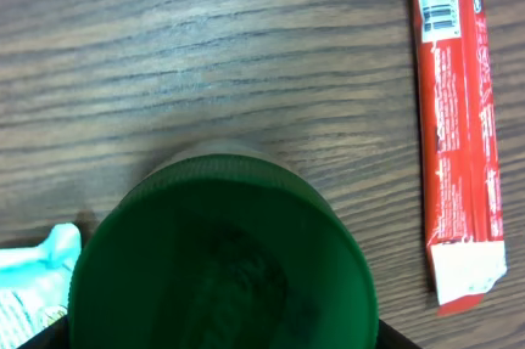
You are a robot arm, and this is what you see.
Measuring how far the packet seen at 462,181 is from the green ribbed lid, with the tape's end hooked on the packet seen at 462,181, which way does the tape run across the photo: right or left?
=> Left
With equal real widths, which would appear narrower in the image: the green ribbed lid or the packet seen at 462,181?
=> The packet
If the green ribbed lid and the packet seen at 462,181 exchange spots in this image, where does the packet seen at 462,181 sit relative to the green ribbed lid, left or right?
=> Left
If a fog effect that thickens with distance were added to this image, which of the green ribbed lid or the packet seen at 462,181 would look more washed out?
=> The packet
